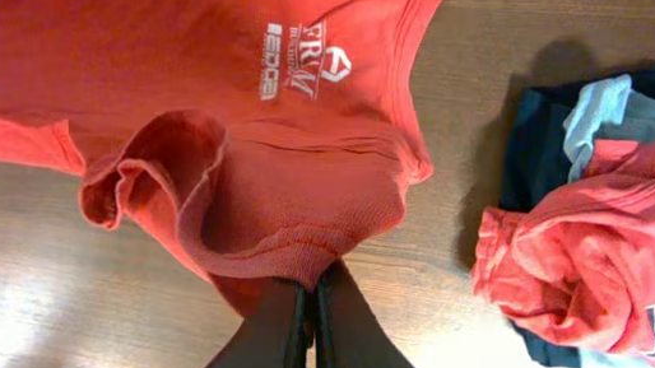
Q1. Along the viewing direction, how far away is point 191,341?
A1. 18.2 in

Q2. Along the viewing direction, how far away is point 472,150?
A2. 16.8 in

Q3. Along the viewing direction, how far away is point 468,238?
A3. 16.9 in

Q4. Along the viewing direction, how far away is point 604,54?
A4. 16.2 in

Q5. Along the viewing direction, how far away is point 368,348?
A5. 2.4 in

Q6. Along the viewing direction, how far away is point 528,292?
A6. 14.4 in

